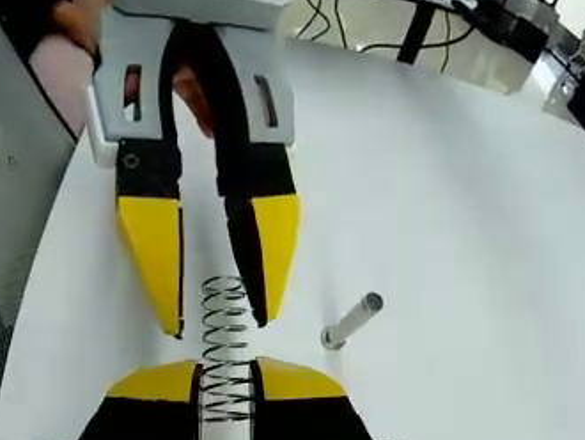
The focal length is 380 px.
pixel 130,117/pixel 399,203 farther from lens	pixel 399,203
pixel 245,15 camera range	0.14 m
pixel 399,203–pixel 374,238 distance	0.06 m
pixel 374,238 observed depth	0.30 m
direct distance pixel 477,39–pixel 295,196	4.77 m
pixel 295,196 observed depth	0.15 m
camera depth of pixel 477,39	3.76 m
